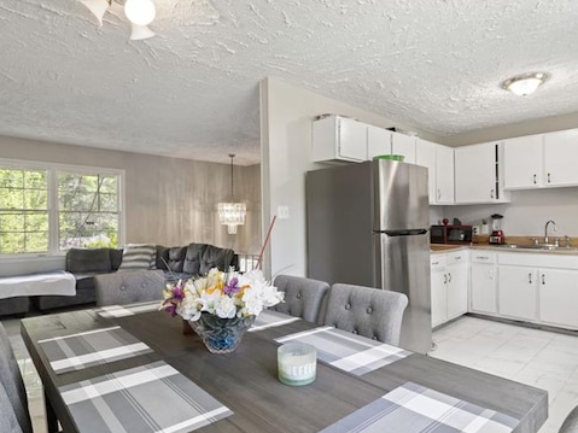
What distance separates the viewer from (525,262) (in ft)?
12.3

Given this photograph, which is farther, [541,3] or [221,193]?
[221,193]

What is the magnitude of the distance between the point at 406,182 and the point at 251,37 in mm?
1581

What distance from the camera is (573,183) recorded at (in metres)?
3.68

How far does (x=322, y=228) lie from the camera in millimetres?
3166

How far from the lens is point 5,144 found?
5293 millimetres

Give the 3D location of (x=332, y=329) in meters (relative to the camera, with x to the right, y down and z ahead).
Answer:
(0.20, 0.50, 1.59)

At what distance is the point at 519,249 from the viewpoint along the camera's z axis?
3.80m

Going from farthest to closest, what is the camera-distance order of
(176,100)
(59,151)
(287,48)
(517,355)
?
1. (59,151)
2. (176,100)
3. (517,355)
4. (287,48)

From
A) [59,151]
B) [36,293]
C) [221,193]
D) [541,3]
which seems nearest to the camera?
[541,3]

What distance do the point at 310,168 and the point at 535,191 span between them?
2873 mm

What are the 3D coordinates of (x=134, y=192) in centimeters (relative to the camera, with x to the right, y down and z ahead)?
(-256, -39, 635)

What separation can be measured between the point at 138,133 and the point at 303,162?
278 cm

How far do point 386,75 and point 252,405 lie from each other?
2.75 meters

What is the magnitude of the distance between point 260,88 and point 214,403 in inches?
110

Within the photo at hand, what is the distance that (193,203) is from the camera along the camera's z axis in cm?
711

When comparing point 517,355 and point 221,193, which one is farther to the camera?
point 221,193

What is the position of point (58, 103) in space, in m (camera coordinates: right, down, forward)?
(-2.25, -1.11, 3.83)

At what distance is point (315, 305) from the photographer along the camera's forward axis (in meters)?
1.97

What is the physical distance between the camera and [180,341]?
1.51 meters

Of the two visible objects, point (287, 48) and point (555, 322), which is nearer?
point (287, 48)

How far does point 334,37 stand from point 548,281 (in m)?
3.22

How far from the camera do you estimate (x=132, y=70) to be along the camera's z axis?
3.01 m
